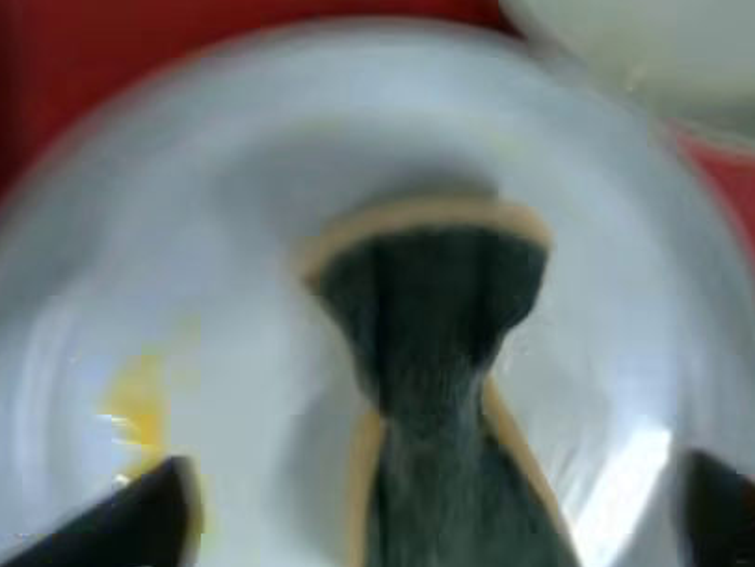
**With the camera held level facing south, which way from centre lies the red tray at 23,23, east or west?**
east

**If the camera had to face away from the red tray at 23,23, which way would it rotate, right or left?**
right

